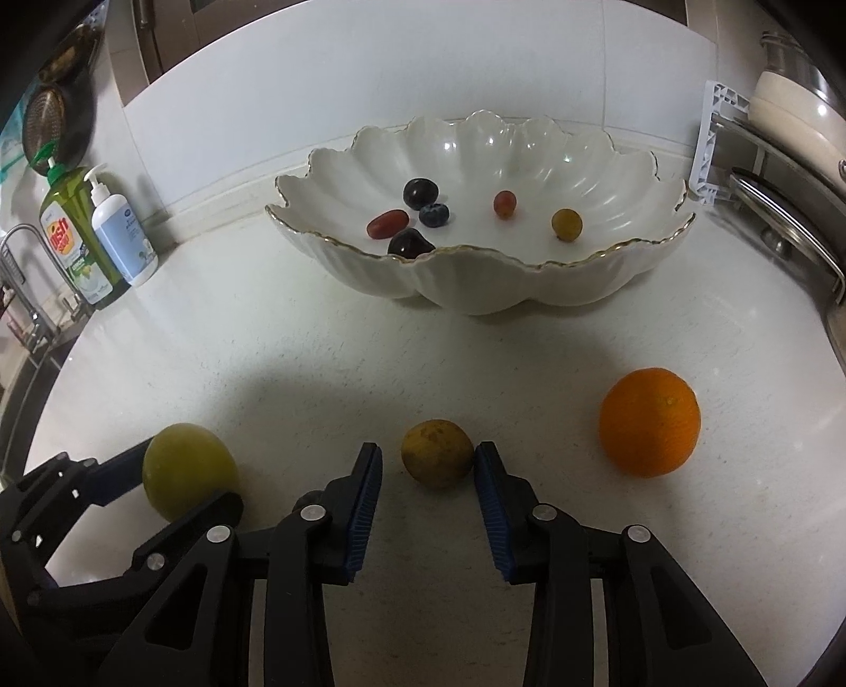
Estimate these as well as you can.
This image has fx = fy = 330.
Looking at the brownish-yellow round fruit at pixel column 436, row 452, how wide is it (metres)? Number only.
0.025
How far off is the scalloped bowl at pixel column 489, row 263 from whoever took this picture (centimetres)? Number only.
10.2
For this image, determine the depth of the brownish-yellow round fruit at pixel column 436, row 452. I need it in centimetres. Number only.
11.1
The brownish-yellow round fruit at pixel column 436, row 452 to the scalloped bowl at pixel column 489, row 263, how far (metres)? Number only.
0.067
